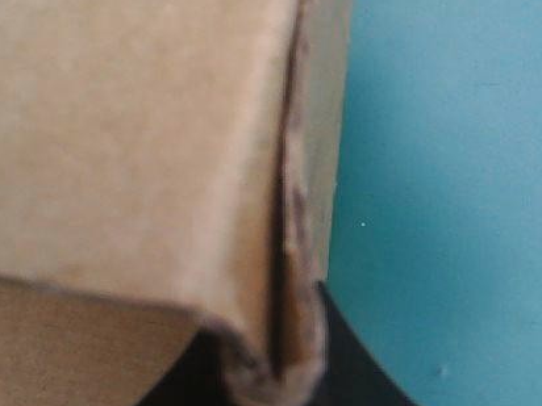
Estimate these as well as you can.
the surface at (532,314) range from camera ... 24cm.
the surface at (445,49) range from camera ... 24cm.
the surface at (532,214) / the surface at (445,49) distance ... 7cm.
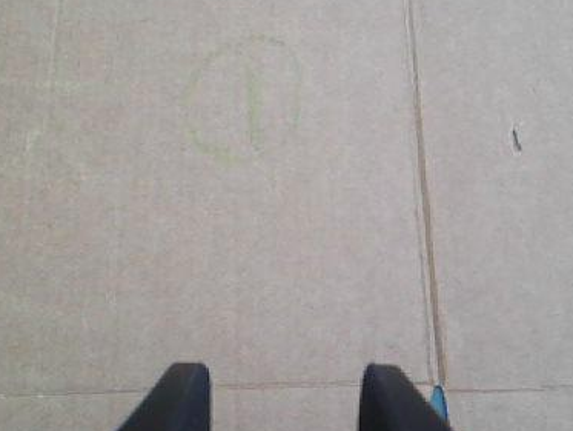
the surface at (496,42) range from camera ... 29cm.
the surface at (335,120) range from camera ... 29cm.
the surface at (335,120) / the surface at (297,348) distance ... 9cm.
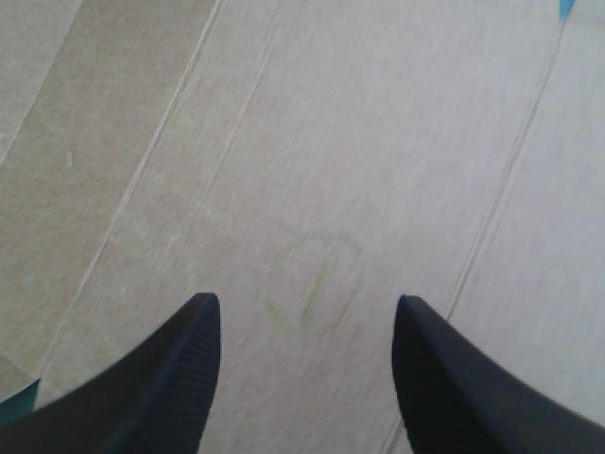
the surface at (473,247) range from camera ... 23cm.
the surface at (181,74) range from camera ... 28cm.
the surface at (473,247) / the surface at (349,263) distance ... 6cm.
